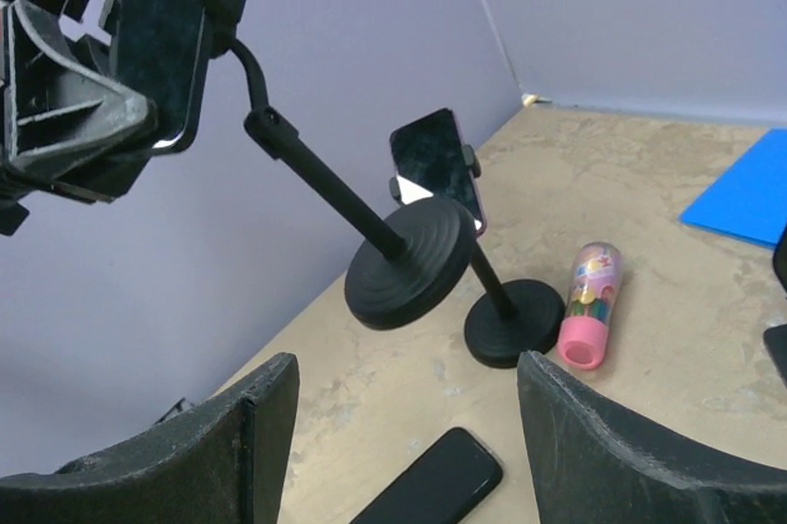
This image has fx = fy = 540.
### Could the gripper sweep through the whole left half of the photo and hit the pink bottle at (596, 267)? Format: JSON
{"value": "no"}

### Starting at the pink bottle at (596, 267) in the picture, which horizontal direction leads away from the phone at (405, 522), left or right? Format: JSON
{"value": "right"}

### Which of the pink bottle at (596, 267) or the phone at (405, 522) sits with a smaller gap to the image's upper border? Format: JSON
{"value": "the pink bottle"}

